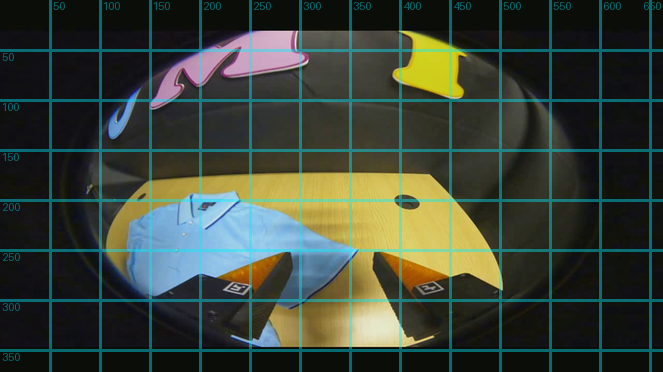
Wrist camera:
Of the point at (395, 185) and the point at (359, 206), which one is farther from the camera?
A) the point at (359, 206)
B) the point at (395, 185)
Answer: B
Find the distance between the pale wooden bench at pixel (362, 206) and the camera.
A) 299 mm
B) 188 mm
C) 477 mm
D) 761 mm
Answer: A
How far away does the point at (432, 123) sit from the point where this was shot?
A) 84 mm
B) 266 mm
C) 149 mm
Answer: B
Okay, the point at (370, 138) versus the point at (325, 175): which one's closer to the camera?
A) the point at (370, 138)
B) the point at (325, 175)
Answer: A
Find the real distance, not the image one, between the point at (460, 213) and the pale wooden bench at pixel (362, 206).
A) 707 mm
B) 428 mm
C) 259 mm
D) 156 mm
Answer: C
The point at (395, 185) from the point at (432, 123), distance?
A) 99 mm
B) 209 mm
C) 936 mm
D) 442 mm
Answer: B
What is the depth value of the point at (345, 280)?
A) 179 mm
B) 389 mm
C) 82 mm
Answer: A
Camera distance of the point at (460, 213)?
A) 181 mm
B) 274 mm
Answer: B
